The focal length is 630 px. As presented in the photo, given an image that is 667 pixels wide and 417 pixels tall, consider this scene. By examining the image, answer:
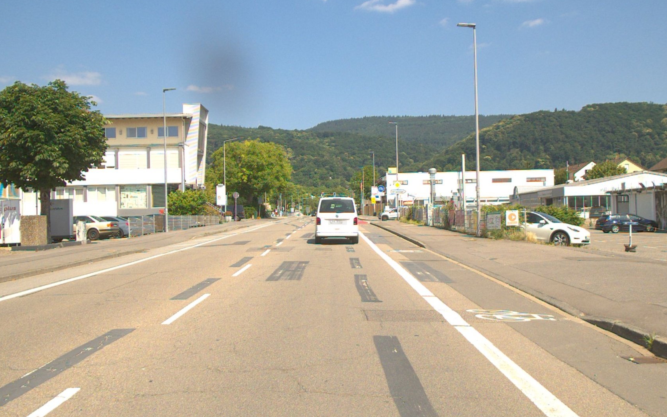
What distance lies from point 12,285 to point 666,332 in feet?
45.5

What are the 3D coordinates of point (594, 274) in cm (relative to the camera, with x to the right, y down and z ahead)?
(546, 132, 1323)

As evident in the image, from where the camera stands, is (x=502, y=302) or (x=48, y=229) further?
(x=48, y=229)

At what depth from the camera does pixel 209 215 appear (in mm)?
58875

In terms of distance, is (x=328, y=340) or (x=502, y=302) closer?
(x=328, y=340)

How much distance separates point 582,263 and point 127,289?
1050cm

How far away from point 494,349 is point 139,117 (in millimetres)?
67072

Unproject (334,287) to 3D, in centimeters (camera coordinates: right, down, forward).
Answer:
(2, 146, 1238)

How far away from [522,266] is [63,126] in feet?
63.7

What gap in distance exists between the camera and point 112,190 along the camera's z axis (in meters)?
69.5

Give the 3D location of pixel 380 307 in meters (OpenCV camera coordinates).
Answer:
(0.74, 1.50, 10.07)

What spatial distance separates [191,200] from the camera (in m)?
67.5

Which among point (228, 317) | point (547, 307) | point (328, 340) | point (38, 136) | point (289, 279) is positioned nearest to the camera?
point (328, 340)

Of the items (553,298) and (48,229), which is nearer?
(553,298)

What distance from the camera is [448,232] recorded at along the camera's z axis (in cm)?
3200

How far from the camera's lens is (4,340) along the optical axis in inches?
303

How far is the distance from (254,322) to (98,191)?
65.8m

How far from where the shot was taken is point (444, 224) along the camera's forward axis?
38.6 meters

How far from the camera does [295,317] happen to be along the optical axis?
8864mm

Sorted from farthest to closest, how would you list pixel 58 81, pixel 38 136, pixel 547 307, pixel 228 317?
pixel 58 81, pixel 38 136, pixel 547 307, pixel 228 317

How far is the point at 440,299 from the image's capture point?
1088cm

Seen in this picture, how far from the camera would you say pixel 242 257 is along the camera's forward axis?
1963cm

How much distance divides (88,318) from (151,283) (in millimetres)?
4231
